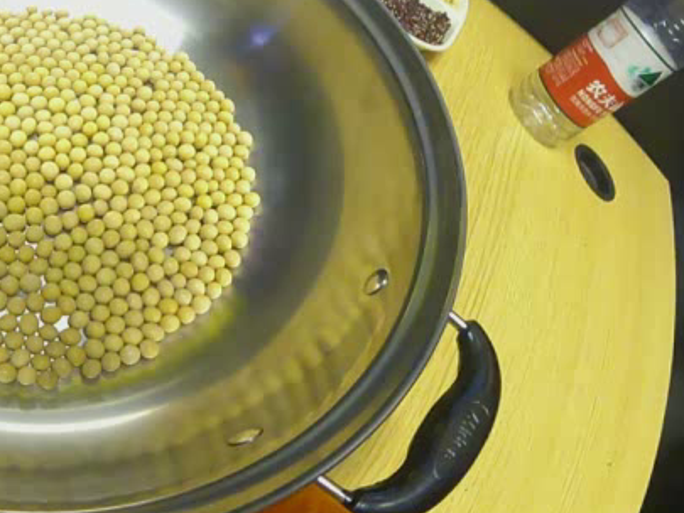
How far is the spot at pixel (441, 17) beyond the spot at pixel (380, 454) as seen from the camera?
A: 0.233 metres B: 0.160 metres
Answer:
B
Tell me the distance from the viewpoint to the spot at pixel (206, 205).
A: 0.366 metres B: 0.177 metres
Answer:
B
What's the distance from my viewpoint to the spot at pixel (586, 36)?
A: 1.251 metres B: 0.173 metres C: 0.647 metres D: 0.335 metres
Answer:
D
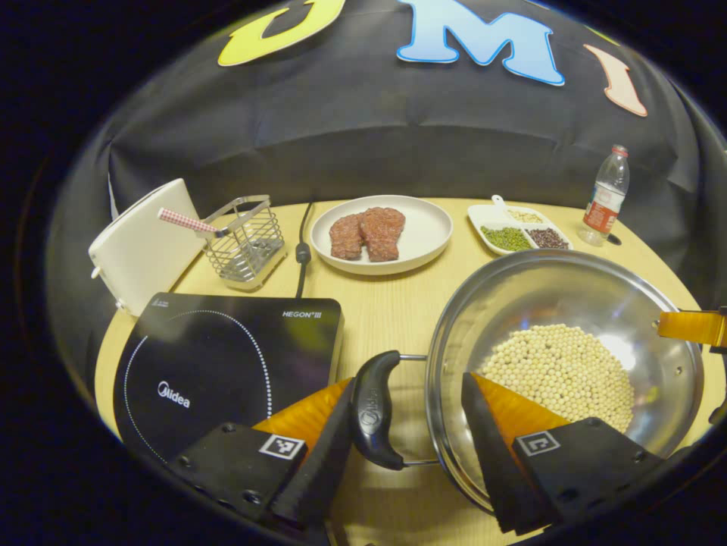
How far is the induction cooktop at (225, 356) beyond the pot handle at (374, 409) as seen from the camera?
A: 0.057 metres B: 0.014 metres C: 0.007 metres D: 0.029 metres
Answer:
A
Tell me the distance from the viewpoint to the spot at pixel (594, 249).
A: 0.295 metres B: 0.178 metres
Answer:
A
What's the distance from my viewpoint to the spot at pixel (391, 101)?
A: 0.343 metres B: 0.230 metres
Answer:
A
